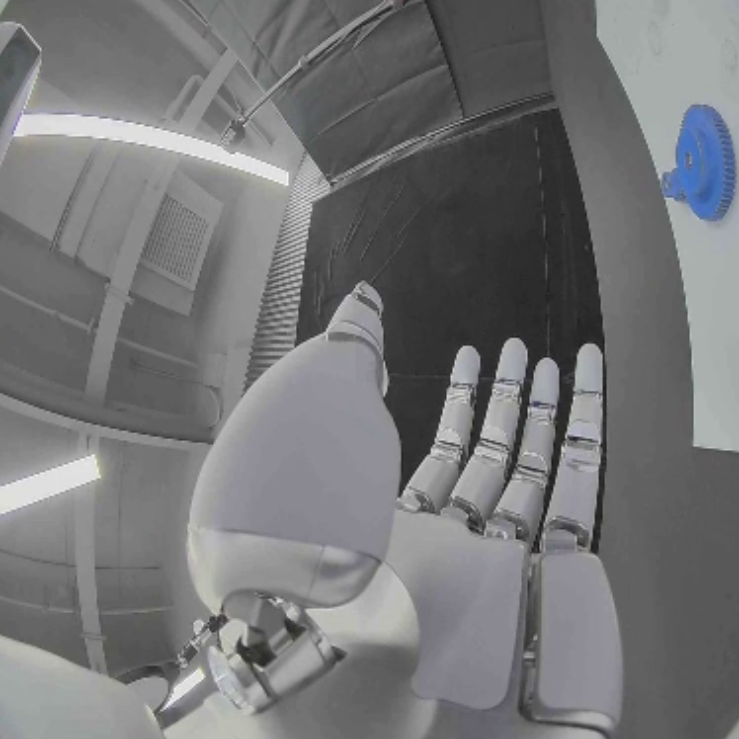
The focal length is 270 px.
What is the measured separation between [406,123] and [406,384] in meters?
0.928

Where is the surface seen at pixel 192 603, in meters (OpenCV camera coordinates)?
(-1.179, 1.250, 1.311)

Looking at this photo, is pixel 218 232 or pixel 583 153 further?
pixel 218 232

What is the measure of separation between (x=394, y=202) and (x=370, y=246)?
0.607 feet

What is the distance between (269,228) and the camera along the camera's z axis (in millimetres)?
2151

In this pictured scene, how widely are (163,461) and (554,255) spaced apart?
2.245 metres

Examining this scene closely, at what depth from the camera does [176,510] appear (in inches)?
57.82

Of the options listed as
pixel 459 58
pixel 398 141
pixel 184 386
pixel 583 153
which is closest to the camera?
pixel 583 153

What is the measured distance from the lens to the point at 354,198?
1.230m

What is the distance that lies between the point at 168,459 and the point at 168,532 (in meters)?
0.407

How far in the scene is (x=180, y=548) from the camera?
141.6 centimetres

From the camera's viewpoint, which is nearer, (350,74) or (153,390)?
(350,74)

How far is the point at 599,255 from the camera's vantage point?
0.347m

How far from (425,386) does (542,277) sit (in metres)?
0.470

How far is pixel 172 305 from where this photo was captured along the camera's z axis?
1.589m

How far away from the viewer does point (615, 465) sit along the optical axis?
281mm

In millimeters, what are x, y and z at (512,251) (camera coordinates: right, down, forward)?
(451, -297, 739)

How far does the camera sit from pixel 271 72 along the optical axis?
88.3 centimetres

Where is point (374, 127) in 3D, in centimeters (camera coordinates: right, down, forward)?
(1.4, -90.5, 105.4)

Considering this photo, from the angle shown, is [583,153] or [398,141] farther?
[398,141]

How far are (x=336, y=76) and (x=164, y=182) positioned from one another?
1.474m

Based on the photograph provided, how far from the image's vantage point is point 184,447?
54.84 inches

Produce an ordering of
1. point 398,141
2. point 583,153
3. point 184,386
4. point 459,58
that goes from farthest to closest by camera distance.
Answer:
point 184,386
point 398,141
point 459,58
point 583,153
